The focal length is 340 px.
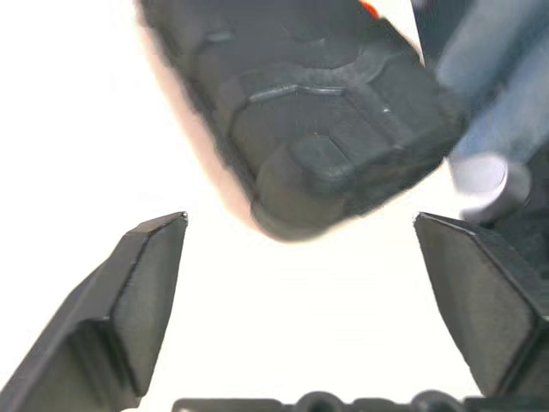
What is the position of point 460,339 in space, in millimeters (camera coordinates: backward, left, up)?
(-80, -44, -32)

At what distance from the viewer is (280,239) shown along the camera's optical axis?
0.616 feet

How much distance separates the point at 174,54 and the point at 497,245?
0.205 meters

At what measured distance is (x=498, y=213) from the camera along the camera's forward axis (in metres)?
0.387

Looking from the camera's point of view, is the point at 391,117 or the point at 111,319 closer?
the point at 111,319

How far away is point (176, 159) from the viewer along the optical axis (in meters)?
0.189

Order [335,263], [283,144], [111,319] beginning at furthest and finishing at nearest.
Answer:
1. [335,263]
2. [283,144]
3. [111,319]

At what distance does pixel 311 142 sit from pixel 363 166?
0.027 metres

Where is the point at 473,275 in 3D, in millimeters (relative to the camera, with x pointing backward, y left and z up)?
(-75, -44, -15)

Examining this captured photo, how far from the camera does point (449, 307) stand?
0.279 feet

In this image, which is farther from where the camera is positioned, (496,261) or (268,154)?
(268,154)

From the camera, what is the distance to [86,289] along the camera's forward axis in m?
0.064

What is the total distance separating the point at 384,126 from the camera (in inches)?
6.91

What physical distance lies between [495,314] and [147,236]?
0.248 feet

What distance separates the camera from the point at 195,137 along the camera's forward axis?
199mm

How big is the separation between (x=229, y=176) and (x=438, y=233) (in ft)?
0.419

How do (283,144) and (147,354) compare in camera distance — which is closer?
(147,354)

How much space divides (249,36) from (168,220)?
0.143 metres

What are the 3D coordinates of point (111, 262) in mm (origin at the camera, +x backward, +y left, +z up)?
(-69, 34, -11)

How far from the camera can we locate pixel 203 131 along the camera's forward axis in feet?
0.667

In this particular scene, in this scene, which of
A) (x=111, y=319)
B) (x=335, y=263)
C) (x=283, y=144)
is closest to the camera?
(x=111, y=319)

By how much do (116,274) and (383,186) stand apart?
15.2 centimetres

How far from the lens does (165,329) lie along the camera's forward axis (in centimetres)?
8.4
